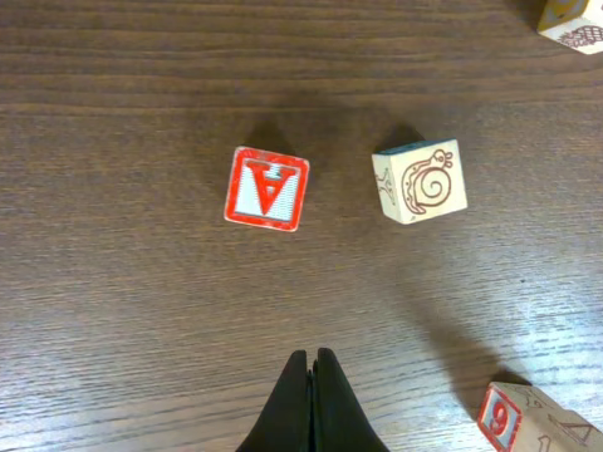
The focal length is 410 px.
Q1. The spot at pixel (382, 183) further away than the spot at pixel (598, 235)? Write 1 for yes and 0 for no.
A1. 0

Q2. how far is it the spot at pixel (240, 62) to the spot at pixel (339, 284)
I need it in cm.
A2. 11.5

Q3. Next, the distance between the spot at pixel (238, 242) and the spot at pixel (82, 141). I need it in cm.
A3. 8.1

Q4. distance camera the spot at pixel (339, 284)
I need it in cm.
A4. 20.7

Q5. How far does the camera sit from the spot at pixel (148, 200) in cm?
A5. 18.9

Q6. Between the spot at pixel (382, 183) and the spot at pixel (598, 235), how far is it in cm?
A6. 13.3

